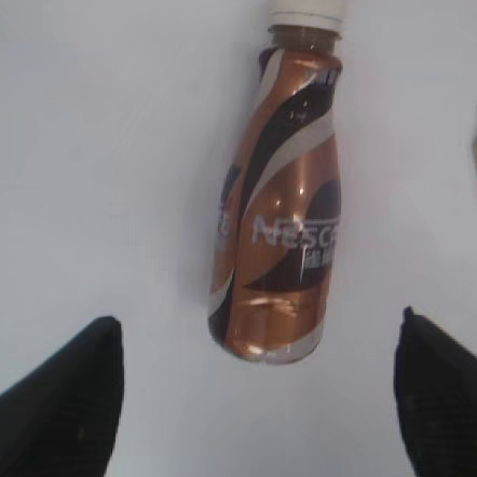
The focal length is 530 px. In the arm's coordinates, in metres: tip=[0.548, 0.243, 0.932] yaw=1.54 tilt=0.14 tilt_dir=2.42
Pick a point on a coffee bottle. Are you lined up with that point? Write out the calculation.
Coffee bottle: at (282, 206)
Where the gripper would land: (233, 219)
Error right in the picture ≈ 0.020 m
Error up in the picture ≈ 0.008 m
Picture right, in the arm's axes = (cos(yaw), sin(yaw)) = (cos(1.54), sin(1.54)) = (0.031, 1.000)
Picture up, in the arm's axes = (-sin(yaw), cos(yaw)) = (-1.000, 0.031)
Move = error right * picture right + error up * picture up = 0.020 * (0.031, 1.000) + 0.008 * (-1.000, 0.031) = (-0.007, 0.020) m
Target = tip + move = (0.548, 0.243) + (-0.007, 0.020) = (0.541, 0.263) m
Length of the move = sqrt((-0.007)^2 + 0.020^2) = 0.021 m
Lined up (within 0.02 m)? 0.021 >= 0.02, so no
